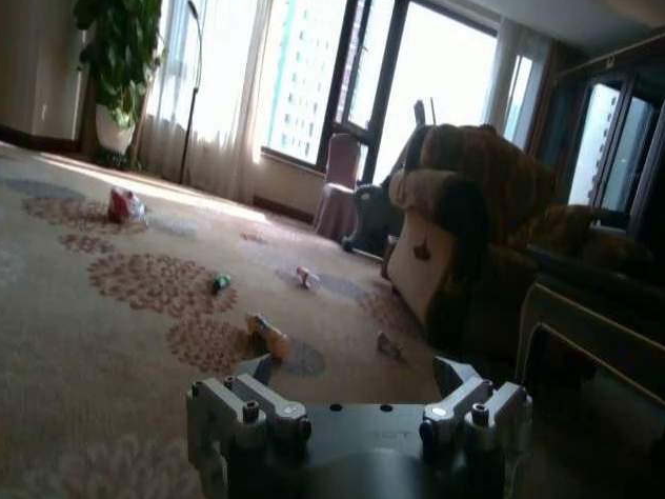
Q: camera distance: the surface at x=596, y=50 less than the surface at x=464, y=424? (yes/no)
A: no
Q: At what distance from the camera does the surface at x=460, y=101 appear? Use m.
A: 4.18
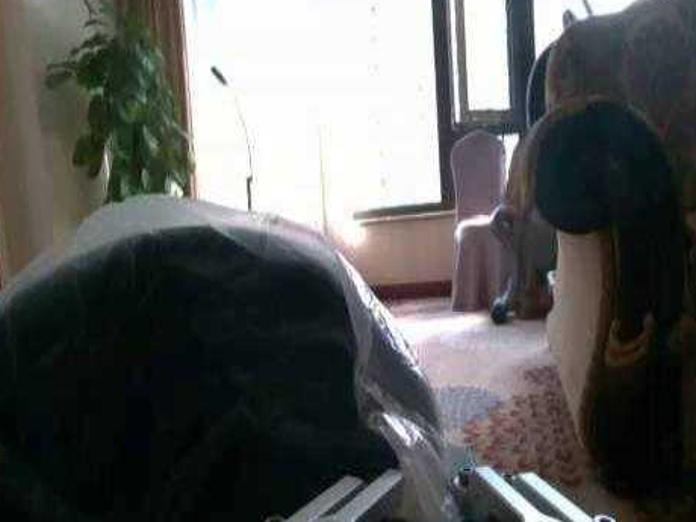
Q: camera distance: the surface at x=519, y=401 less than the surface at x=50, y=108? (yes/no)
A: yes
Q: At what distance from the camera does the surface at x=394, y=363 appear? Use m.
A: 0.22
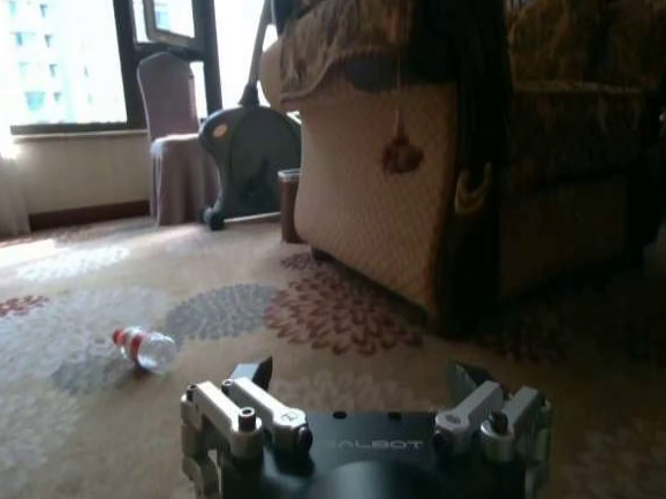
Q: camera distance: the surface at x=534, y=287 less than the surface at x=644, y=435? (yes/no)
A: no
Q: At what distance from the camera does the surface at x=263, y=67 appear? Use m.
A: 1.40
